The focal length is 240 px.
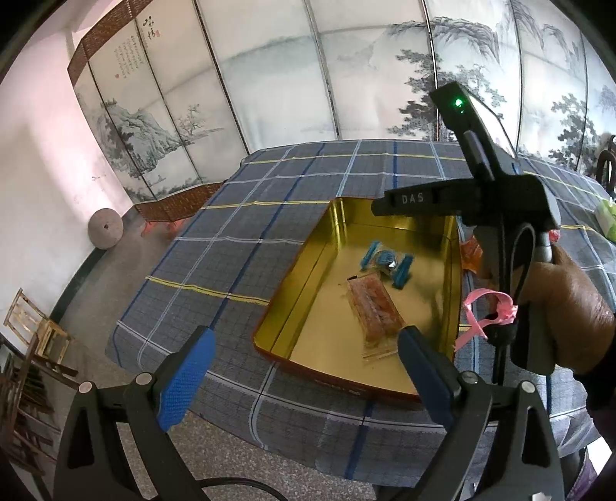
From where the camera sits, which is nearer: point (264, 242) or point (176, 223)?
point (264, 242)

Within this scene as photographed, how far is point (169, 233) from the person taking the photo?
73.29 inches

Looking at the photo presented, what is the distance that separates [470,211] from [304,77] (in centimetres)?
111.9

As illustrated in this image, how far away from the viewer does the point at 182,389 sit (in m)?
0.070

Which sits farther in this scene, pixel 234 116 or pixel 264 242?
pixel 234 116

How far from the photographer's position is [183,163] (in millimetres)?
1417

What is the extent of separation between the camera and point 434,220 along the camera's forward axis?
294 millimetres

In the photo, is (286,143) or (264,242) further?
(286,143)

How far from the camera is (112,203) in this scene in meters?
2.151

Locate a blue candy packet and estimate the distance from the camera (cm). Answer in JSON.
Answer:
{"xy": [384, 261], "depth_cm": 27.3}

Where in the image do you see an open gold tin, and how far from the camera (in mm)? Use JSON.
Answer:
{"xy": [297, 266], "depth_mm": 270}

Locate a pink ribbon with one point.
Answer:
[489,313]

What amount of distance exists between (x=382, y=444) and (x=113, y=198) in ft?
10.787

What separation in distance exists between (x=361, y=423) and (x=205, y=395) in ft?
0.562

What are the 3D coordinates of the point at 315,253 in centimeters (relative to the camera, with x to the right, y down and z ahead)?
(1.0, 0.4, 31.1)

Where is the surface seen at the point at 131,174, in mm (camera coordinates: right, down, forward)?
(-1467, -655, 1505)

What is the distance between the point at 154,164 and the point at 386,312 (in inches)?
72.78

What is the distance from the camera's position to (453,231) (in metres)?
0.267

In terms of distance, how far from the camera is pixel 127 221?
2376 millimetres

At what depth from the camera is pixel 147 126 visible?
119.2cm
